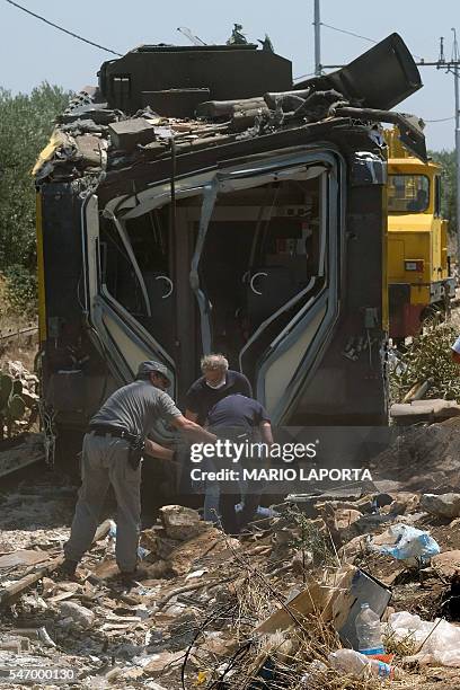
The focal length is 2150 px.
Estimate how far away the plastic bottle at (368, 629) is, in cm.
1007.8
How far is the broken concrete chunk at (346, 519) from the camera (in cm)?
1498.1
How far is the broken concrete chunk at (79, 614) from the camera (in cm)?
1265.9
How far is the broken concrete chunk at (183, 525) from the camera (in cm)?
1494.1
